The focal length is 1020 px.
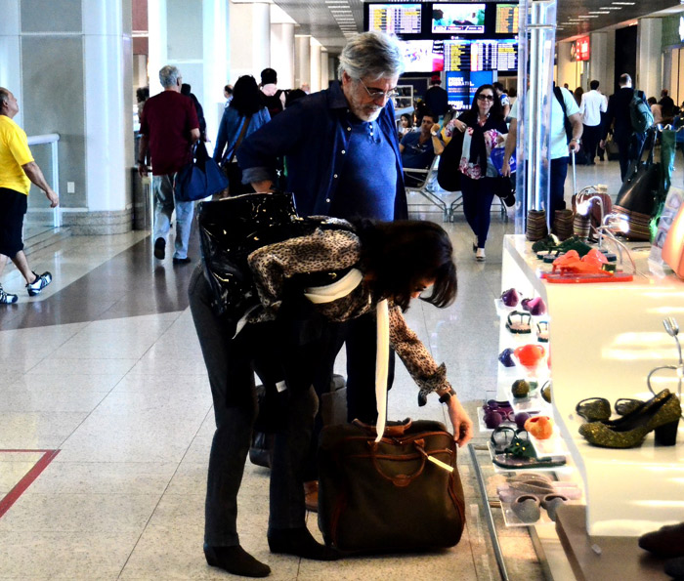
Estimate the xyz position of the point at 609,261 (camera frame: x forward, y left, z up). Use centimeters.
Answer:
(296, -77, 8)

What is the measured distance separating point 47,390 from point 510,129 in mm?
4397

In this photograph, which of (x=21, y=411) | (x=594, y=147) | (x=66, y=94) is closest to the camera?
(x=21, y=411)

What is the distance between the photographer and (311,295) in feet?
8.81

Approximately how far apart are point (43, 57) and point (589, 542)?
372 inches

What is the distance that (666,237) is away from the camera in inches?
111

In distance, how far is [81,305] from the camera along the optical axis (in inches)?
277

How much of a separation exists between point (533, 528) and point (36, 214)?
840cm

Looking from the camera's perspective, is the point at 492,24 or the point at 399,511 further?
the point at 492,24

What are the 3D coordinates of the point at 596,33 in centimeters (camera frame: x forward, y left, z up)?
(3838, -954, 963)

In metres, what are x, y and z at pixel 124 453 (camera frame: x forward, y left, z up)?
(4.01, 0.85, -0.64)

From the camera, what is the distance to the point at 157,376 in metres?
5.17

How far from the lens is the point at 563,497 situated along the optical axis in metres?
3.06

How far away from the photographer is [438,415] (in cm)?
449

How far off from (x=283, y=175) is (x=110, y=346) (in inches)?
108

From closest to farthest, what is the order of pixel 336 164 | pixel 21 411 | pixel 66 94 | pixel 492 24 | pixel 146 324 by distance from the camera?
pixel 336 164
pixel 21 411
pixel 146 324
pixel 66 94
pixel 492 24

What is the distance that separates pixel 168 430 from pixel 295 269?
1897 millimetres

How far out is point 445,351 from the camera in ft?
18.5

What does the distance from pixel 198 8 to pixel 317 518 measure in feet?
45.1

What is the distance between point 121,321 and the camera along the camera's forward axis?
648 cm

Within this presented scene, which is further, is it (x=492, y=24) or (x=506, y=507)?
(x=492, y=24)

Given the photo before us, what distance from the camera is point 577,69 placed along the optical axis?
41.7 meters
